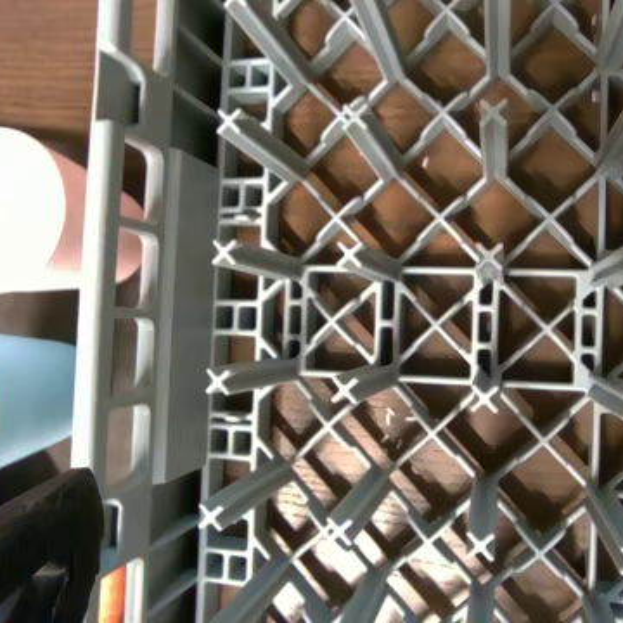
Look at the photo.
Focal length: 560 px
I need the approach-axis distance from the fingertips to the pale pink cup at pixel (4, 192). Approx. 181 millimetres.
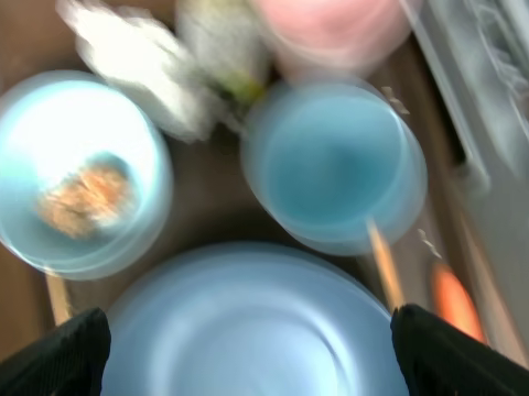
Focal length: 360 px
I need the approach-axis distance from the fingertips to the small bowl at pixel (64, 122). Approx. 161 millimetres.
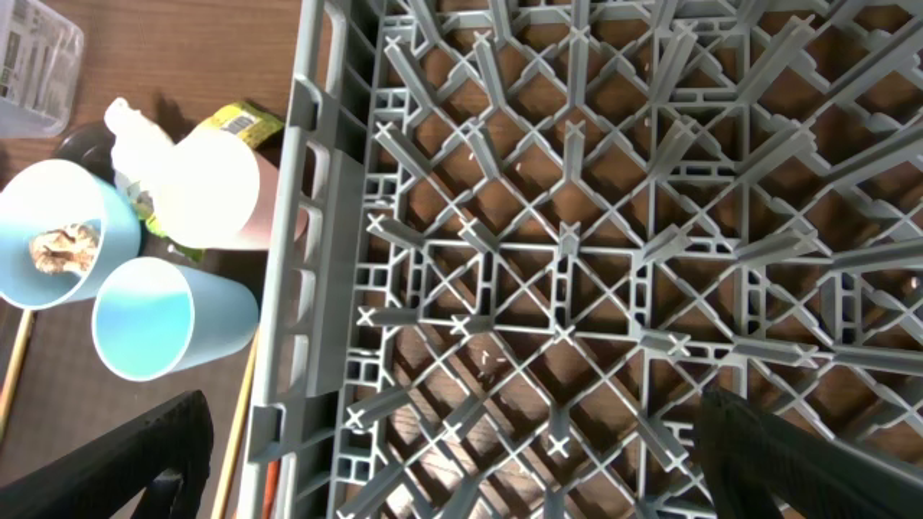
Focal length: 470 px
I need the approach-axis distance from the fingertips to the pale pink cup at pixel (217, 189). Approx. 212 millimetres.
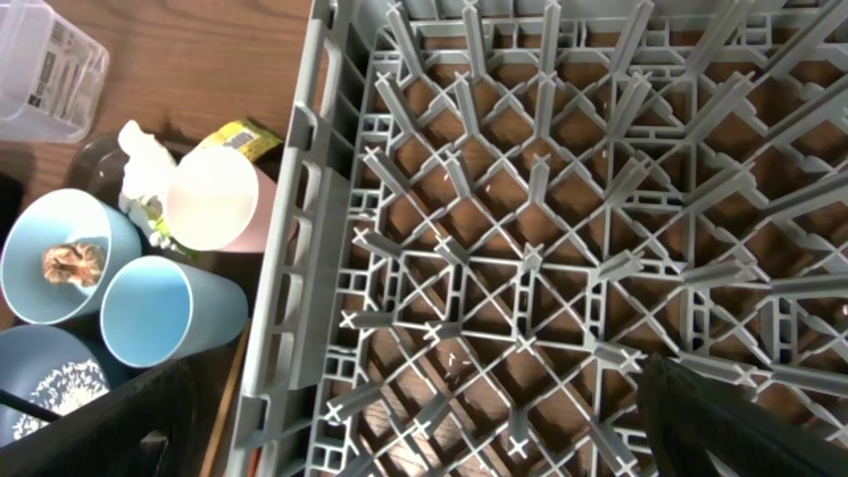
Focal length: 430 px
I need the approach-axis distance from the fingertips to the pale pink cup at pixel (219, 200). Approx. 215 millimetres.
